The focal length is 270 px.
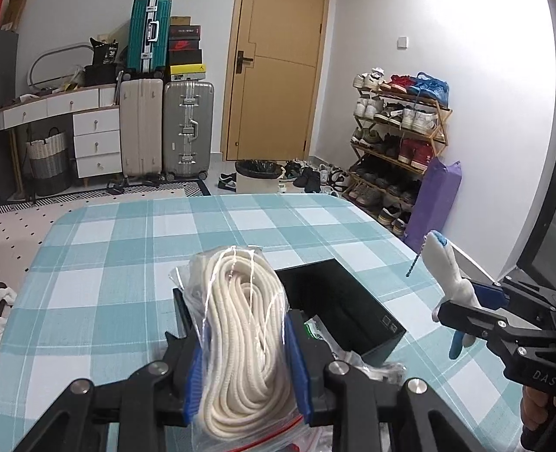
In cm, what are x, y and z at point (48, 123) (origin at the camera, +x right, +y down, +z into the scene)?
(-169.3, -84.3, 134.5)

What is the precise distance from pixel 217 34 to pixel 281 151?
4.283ft

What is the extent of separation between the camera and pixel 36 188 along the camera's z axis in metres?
1.320

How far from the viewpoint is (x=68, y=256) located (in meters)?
0.308

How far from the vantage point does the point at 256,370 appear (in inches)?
3.66

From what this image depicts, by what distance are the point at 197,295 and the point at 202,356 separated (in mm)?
27

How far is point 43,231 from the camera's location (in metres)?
1.039

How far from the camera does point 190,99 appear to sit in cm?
156.2

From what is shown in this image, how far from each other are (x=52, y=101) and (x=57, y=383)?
1853 mm

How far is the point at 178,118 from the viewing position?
160.0cm

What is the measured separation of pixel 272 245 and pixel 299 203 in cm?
20.6

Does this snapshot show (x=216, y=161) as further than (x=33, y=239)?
Yes

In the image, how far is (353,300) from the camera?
26.1cm

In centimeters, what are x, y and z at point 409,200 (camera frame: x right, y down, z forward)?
(78.4, -16.3, 144.6)

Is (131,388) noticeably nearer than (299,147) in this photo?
Yes

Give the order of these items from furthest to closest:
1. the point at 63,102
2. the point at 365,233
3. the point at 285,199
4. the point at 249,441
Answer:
the point at 63,102
the point at 285,199
the point at 365,233
the point at 249,441

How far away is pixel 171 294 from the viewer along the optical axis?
29.5 centimetres
